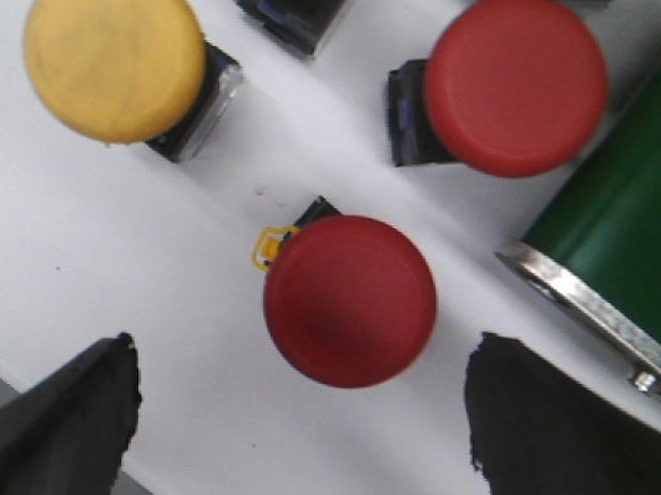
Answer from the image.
**Question:** With pixel x growing to the right, is the x of the red button @ (516, 86) minus the x of the yellow button @ (114, 40) negative or positive?
**Answer:** positive

**Question:** Someone behind the camera has a finger on the red button @ (516, 86). Should I tell them to slide it left or right to reach the yellow button @ (114, 40)?
**Answer:** left

